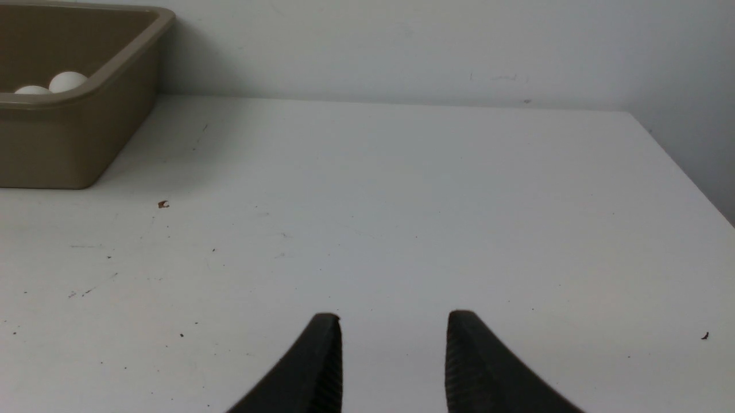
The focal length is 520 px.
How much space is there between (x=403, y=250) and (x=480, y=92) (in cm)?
27.5

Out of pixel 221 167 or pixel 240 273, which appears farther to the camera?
pixel 221 167

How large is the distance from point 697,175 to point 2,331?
0.708 m

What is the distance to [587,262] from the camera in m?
0.376

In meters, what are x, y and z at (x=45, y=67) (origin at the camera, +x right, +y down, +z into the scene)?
(-0.337, -0.150, 0.527)

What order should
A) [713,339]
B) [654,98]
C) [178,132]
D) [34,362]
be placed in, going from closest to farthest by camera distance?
[34,362] < [713,339] < [178,132] < [654,98]

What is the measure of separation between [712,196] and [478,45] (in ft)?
1.229

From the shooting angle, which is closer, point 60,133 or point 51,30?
point 60,133

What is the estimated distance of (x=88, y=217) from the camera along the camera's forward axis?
15.29 inches

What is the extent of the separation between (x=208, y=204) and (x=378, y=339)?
18.6 cm

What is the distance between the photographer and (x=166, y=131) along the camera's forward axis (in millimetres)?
499

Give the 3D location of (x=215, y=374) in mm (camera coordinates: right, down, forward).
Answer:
(-89, 86, 284)

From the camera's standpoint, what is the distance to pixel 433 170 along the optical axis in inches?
18.37

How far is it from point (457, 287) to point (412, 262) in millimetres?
37

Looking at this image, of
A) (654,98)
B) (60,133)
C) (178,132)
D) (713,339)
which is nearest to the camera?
(713,339)

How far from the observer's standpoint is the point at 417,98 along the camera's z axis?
580 millimetres

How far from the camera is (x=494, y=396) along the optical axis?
0.080 meters

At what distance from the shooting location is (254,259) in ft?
1.180

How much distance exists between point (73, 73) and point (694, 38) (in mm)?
627

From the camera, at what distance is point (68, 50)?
1.705ft

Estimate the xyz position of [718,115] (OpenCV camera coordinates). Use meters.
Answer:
(0.386, -0.115, 0.595)

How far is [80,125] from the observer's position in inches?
14.52

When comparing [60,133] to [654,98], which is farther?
[654,98]
